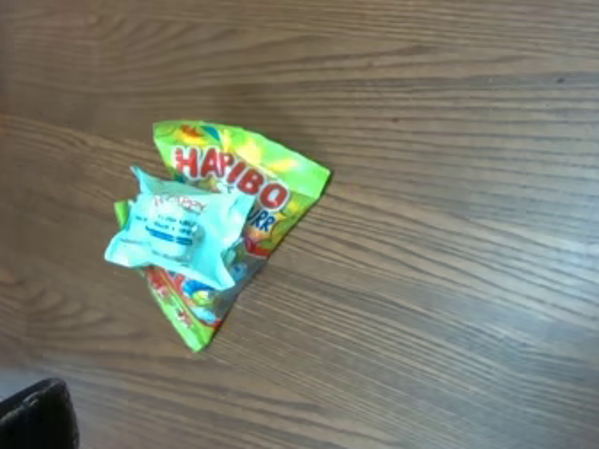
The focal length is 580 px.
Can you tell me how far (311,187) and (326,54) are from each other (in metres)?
0.115

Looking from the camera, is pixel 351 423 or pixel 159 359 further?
pixel 159 359

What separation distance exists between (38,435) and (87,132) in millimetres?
555

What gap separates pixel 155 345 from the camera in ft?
1.728

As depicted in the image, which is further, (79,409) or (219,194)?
(79,409)

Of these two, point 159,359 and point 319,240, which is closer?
point 319,240

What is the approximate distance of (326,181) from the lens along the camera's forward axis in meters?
0.458

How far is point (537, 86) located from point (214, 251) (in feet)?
0.851

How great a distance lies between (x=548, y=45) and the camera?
38.3 cm

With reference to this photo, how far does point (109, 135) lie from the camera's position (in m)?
0.586

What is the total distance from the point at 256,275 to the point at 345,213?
0.306ft

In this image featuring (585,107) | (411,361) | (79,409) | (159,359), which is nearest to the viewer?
(585,107)

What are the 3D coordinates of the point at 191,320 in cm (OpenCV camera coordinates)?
(-8.7, 7.8, 48.4)

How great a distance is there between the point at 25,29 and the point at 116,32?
14.8 centimetres

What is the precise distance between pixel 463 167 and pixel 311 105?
0.139m

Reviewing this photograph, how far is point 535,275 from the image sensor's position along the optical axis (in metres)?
0.372

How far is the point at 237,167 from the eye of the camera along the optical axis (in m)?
0.451

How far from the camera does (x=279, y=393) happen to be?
46.0 cm

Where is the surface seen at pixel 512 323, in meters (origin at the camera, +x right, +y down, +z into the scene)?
(0.143, 0.066, 0.377)

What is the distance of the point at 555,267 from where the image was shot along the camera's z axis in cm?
36.7

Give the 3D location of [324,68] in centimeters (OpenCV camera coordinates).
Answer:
(2.1, -12.9, 47.1)

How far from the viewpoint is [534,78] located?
38.6 cm

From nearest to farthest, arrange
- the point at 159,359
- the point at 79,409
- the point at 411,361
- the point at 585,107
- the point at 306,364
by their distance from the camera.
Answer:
the point at 585,107, the point at 411,361, the point at 306,364, the point at 159,359, the point at 79,409
